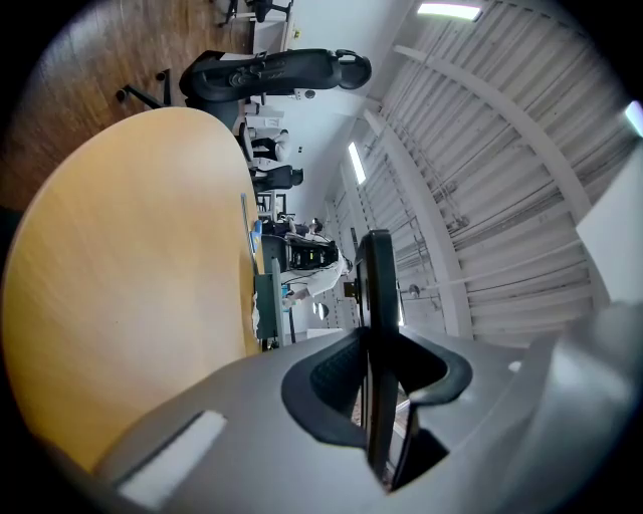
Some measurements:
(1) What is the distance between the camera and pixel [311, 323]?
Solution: Roughly 451.4 centimeters.
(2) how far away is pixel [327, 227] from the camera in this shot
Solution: That's 472.5 centimeters.
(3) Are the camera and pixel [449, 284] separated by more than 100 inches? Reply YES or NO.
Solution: NO
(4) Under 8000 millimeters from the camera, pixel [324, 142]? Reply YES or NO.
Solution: YES
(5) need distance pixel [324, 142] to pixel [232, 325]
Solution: Somewhere around 483.0 centimeters.
